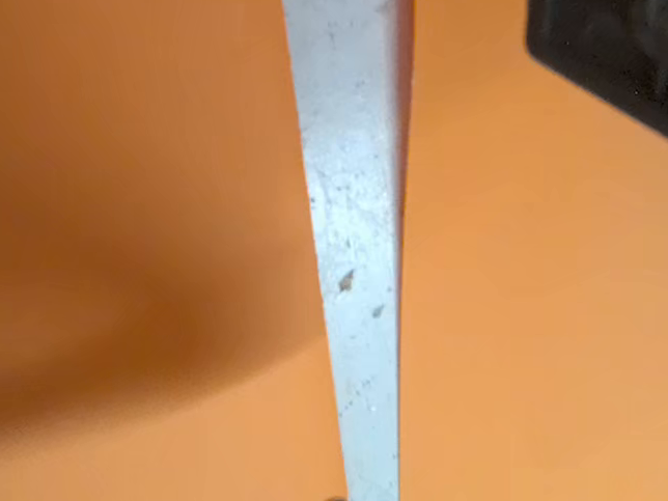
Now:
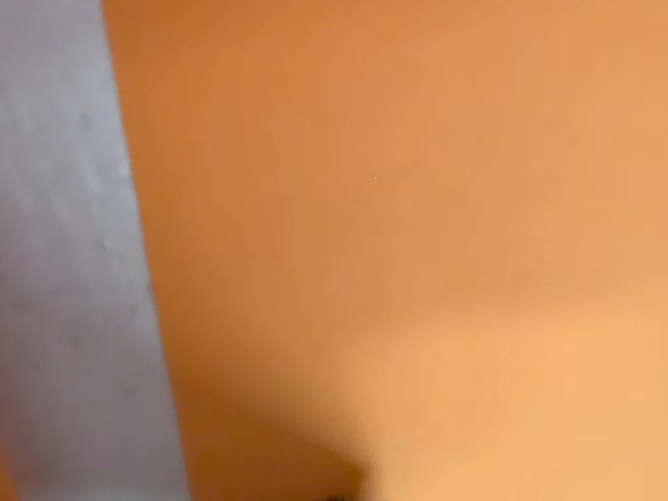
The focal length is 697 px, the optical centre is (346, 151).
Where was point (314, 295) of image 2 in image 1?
[476, 38]
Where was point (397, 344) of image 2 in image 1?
[527, 93]
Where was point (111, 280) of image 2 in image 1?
out of view
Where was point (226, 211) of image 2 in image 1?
out of view
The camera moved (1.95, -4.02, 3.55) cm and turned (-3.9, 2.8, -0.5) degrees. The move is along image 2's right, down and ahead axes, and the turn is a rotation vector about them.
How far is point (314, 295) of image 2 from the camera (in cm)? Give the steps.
Match in image 1: (476, 38)
Lens distortion: small, but non-square pixels can throw off triangulation
Depth ≈ 7.8 cm
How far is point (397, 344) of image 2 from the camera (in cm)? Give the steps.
Match in image 1: (527, 93)
Lens distortion: small, but non-square pixels can throw off triangulation
Depth ≈ 8.7 cm
